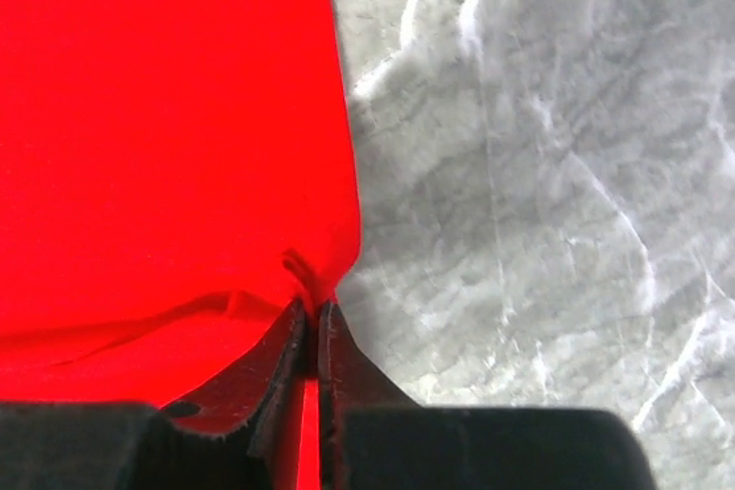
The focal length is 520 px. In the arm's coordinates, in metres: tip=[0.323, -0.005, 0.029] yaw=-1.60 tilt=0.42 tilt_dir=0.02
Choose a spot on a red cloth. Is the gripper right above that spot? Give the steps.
Red cloth: at (127, 161)
Going straight down, the gripper lands at: (316, 286)
Gap right in the image ≈ -0.054 m
Gap up in the image ≈ 0.040 m
Image right, in the arm's axes = (cos(yaw), sin(yaw)) = (cos(-1.60), sin(-1.60)) = (-0.029, -1.000)
Image up, in the arm's axes = (-sin(yaw), cos(yaw)) = (1.000, -0.029)
Move = gap right · image right + gap up · image up = -0.054 · (-0.029, -1.000) + 0.040 · (1.000, -0.029) = (0.042, 0.053) m
Goal = tip + move = (0.323, -0.005) + (0.042, 0.053) = (0.365, 0.048) m
Distance to move = √(0.042² + 0.053²) = 0.068 m
Lined up (within 0.02 m)? 0.068 ≥ 0.02, so no
